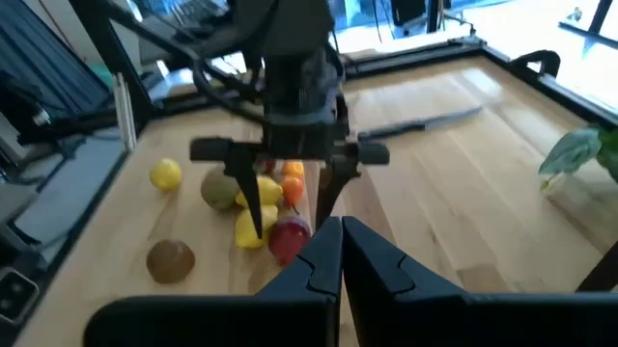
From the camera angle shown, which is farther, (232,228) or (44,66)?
(44,66)

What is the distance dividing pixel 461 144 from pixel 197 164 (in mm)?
405

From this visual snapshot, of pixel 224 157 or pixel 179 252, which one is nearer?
pixel 224 157

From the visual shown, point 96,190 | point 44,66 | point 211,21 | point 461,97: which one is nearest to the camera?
point 96,190

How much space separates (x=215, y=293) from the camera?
0.319 metres

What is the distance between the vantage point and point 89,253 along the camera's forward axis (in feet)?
1.281

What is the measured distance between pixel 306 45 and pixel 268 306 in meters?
0.195

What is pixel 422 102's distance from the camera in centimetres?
54.9

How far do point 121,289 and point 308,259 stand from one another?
359 mm

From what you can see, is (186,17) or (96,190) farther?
(186,17)

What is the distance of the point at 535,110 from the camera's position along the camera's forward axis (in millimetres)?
478

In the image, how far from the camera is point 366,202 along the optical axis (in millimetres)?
386

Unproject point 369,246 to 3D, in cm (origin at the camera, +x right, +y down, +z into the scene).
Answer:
(1.4, 1.9, 7.9)

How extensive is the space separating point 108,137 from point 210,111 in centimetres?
21.6

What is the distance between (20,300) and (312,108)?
369 millimetres

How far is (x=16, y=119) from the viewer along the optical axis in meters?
0.638

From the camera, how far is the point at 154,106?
65.3 cm

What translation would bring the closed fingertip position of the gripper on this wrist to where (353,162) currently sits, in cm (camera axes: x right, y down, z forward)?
(2.6, -2.8, 18.3)

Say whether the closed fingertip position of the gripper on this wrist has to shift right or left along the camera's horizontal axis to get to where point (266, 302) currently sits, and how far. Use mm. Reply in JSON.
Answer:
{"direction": "left", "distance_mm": 16}

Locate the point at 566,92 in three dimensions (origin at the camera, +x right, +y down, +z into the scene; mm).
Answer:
(390, -125, 480)

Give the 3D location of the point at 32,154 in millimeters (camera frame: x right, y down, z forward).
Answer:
(-2274, -146, 2489)

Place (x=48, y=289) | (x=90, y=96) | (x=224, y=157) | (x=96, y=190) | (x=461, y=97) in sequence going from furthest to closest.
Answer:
1. (x=90, y=96)
2. (x=461, y=97)
3. (x=96, y=190)
4. (x=48, y=289)
5. (x=224, y=157)

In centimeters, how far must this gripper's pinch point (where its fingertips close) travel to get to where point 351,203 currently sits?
28.2

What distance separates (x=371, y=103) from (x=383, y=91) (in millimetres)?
51

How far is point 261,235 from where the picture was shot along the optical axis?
30.5 centimetres

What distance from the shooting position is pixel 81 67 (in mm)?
2740

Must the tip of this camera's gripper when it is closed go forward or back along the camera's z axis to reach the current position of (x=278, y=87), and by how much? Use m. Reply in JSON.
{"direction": "forward", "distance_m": 0.134}
